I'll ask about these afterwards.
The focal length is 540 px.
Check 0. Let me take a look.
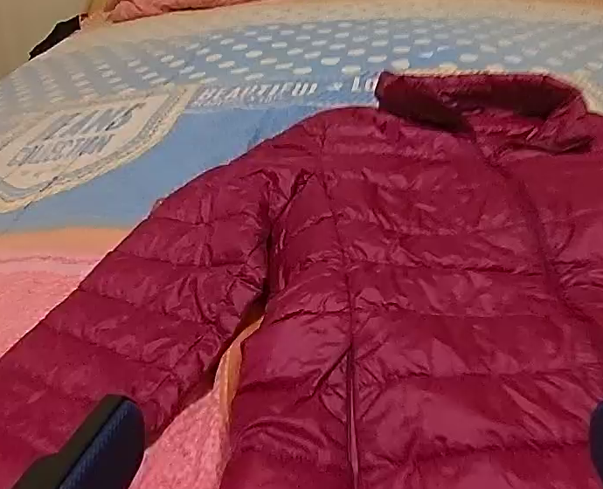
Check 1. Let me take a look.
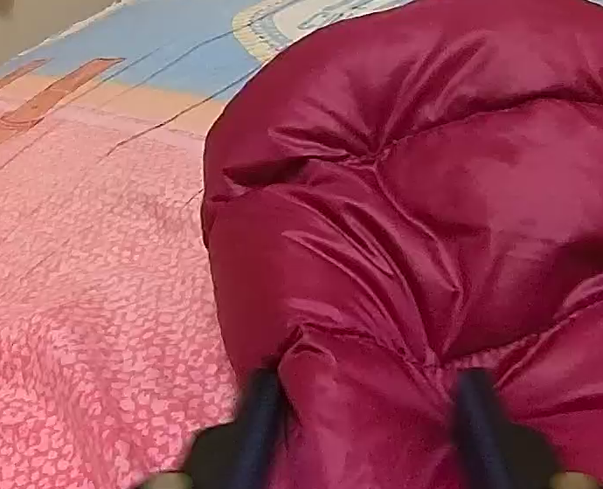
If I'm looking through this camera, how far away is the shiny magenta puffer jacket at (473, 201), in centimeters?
I'd estimate 13 centimeters.
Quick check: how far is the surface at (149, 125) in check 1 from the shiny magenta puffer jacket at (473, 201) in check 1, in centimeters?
approx 29 centimeters
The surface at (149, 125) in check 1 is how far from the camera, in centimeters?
The surface at (149, 125) in check 1 sits about 37 centimeters away.
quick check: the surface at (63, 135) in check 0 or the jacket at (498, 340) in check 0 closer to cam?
Closer: the jacket at (498, 340) in check 0
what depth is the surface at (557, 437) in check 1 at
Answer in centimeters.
Depth: 10 centimeters.
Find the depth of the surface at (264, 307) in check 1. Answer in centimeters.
It's roughly 12 centimeters from the lens.
